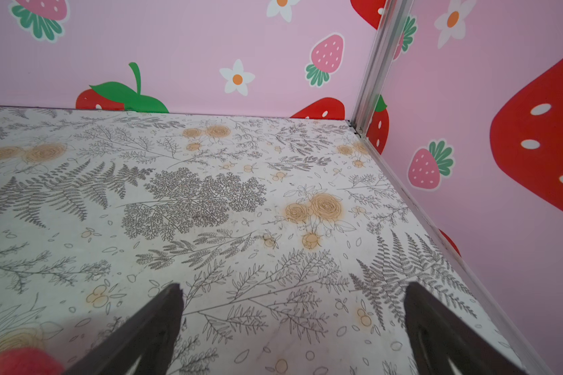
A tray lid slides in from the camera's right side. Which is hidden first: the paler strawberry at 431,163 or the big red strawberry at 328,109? The paler strawberry
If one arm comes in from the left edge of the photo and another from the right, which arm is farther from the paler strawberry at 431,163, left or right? Left
